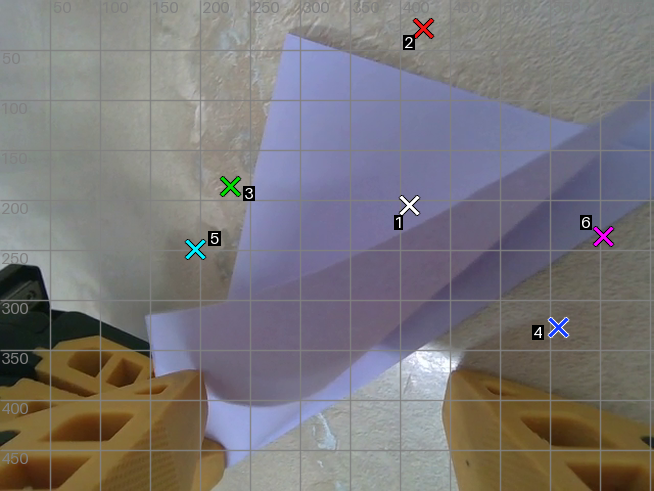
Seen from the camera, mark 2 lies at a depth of 80 millimeters.
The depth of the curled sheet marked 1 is 86 millimeters.
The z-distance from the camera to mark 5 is 142 millimeters.
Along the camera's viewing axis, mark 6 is 69 millimeters out.
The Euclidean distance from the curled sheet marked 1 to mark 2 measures 35 millimeters.
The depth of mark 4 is 77 millimeters.
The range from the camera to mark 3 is 124 millimeters.
